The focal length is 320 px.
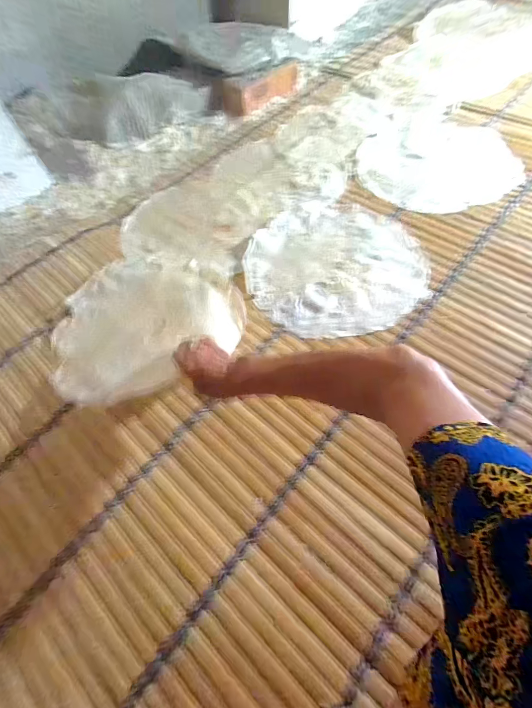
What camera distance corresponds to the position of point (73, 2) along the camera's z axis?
0.839 metres

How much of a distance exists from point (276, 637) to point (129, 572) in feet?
0.643

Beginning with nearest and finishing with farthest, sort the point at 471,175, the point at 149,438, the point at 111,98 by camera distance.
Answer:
the point at 149,438, the point at 471,175, the point at 111,98

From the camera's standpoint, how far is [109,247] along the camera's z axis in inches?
27.29

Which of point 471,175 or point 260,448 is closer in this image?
point 260,448

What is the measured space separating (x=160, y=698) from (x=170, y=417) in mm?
322

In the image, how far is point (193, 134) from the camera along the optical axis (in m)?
0.960

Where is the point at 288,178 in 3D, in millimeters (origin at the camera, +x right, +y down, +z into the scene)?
(56, -442, 801)

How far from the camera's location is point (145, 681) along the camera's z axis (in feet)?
1.191

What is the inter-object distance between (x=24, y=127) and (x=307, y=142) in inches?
28.66

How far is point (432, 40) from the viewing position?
107.3cm

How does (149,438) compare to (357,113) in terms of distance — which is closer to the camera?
(149,438)

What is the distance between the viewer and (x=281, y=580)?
39.9 centimetres

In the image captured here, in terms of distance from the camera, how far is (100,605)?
39.5cm

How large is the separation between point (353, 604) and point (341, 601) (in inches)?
0.56

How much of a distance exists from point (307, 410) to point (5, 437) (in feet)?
1.565

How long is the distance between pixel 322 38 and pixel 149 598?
169.3 centimetres

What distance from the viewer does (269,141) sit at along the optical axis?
90.3 cm

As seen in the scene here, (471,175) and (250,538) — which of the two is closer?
(250,538)

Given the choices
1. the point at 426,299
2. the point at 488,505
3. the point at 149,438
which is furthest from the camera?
the point at 426,299

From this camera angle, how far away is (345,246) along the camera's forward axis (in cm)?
66.3

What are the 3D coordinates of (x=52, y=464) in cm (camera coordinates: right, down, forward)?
(-32.9, 17.0, 49.1)

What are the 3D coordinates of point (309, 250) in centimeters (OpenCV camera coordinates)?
(9.1, -21.6, 66.6)
